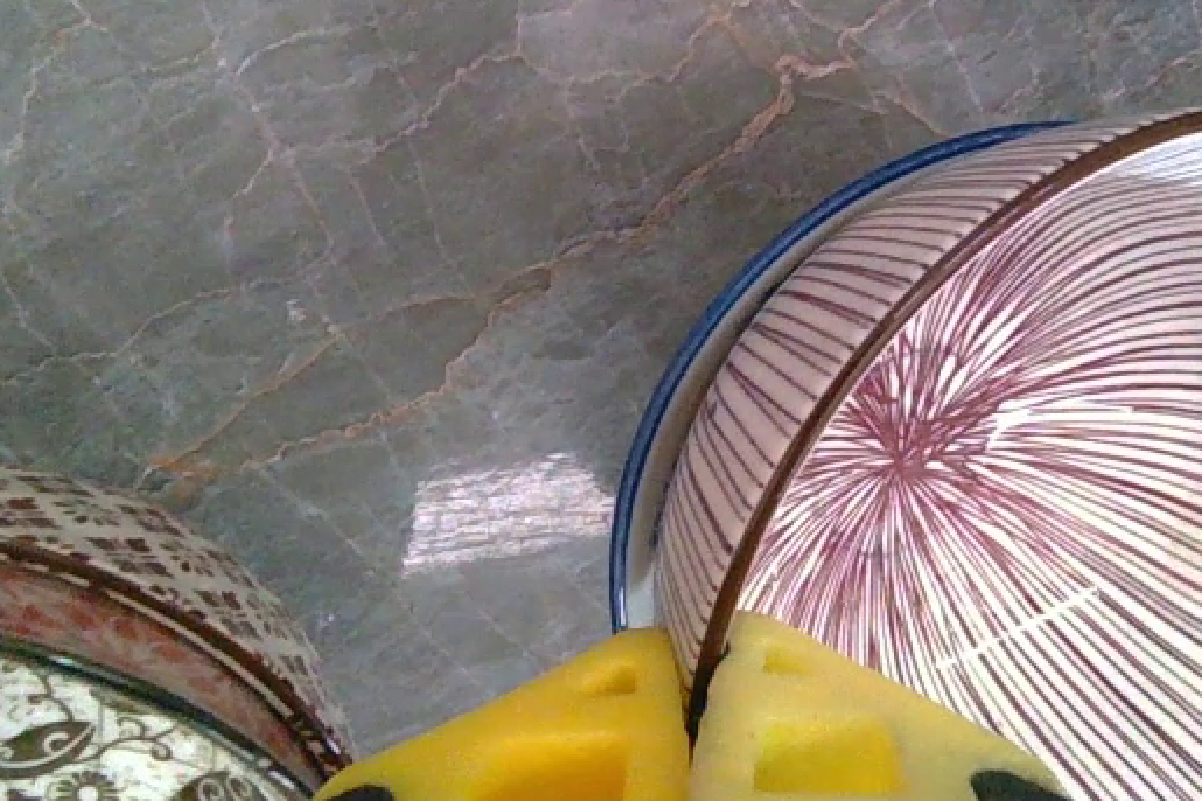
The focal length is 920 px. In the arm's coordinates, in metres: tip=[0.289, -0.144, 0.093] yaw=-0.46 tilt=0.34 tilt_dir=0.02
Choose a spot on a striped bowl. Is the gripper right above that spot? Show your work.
Striped bowl: pixel (1081, 493)
Spot straight below the gripper: (578, 398)
Gap right in the image ≈ 0.070 m
Gap up in the image ≈ -0.007 m
Image right, in the arm's axes = (cos(yaw), sin(yaw)) = (cos(-0.46), sin(-0.46)) = (0.896, -0.444)
Image up, in the arm's axes = (-sin(yaw), cos(yaw)) = (0.444, 0.896)
Move = gap right × image right + gap up × image up = 0.070 × (0.896, -0.444) + (-0.007) × (0.444, 0.896) = (0.060, -0.037) m
Target = tip + move = (0.289, -0.144) + (0.060, -0.037) = (0.349, -0.181) m
Distance to move = √(0.060² + (-0.037)²) = 0.070 m
Lined up (within 0.02 m)? 0.070 ≥ 0.02, so no
